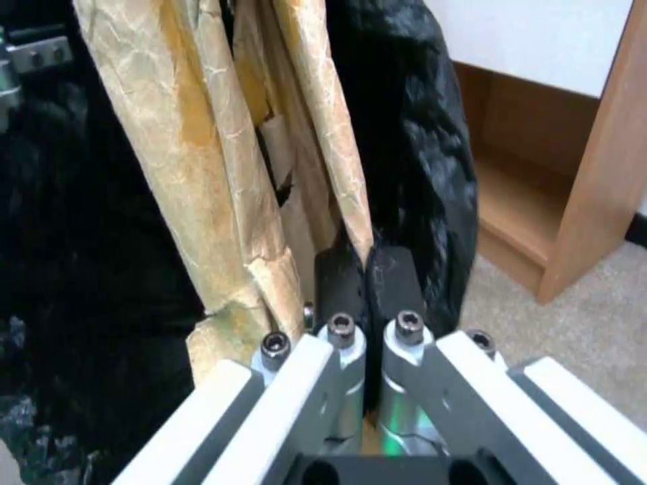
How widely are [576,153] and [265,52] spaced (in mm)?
893

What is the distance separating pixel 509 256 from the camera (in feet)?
2.152

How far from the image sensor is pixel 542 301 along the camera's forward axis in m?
0.607

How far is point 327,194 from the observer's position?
0.433ft

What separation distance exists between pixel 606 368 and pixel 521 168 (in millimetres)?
443

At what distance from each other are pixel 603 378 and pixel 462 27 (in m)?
0.507

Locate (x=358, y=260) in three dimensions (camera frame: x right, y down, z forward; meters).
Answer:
(0.012, 0.005, 0.119)

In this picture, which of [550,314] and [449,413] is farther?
[550,314]

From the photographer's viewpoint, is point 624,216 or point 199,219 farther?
point 624,216

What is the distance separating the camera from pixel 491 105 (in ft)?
3.047

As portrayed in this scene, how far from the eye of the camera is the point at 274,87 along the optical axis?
130 mm

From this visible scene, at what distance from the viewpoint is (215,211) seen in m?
0.122

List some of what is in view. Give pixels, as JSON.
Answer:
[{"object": "tan crumpled paper bag", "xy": [202, 141]}]

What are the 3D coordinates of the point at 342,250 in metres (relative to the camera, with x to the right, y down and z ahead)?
(0.007, 0.002, 0.122)

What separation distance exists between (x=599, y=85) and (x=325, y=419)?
582 millimetres

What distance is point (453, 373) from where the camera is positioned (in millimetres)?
75

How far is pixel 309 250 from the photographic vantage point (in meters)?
0.143

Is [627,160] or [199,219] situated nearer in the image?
[199,219]
